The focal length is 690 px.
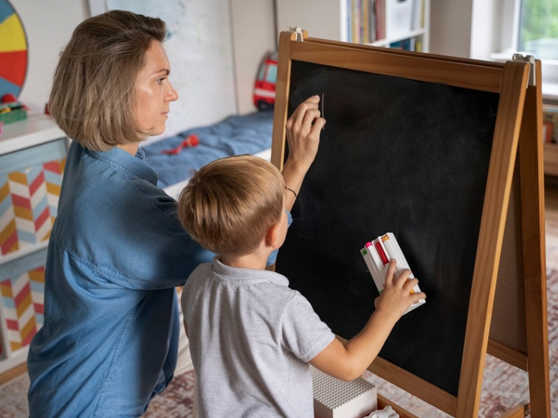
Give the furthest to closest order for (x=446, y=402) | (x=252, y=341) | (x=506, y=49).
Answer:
(x=506, y=49)
(x=446, y=402)
(x=252, y=341)

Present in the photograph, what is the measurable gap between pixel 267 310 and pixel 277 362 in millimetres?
112

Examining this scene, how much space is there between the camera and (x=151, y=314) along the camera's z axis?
1.47m

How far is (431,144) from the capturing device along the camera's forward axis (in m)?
1.36

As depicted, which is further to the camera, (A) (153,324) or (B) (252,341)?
(A) (153,324)

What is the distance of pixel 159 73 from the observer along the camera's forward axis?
1.37 meters

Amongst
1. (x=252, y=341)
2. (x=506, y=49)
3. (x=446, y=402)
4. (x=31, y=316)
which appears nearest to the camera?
(x=252, y=341)

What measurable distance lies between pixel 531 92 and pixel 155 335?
0.90 meters

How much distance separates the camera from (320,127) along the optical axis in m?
1.54

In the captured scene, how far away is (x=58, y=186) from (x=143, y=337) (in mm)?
1373

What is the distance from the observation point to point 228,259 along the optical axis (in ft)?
4.03

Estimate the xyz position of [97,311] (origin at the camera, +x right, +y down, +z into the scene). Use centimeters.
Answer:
(-37, 21, 138)

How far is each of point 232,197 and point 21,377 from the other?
181 cm

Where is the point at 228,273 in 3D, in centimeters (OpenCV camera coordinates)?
(-9, 11, 120)

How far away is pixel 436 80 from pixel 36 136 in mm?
1681

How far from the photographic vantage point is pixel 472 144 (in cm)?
128

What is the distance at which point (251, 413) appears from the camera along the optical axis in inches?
49.6

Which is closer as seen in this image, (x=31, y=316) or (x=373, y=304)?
(x=373, y=304)

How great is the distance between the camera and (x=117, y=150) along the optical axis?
1.37m

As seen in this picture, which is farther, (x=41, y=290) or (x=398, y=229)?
(x=41, y=290)

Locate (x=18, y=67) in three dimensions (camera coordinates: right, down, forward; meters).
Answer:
(-1.11, -0.60, 2.91)

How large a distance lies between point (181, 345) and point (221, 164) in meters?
1.52

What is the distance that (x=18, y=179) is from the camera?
253cm
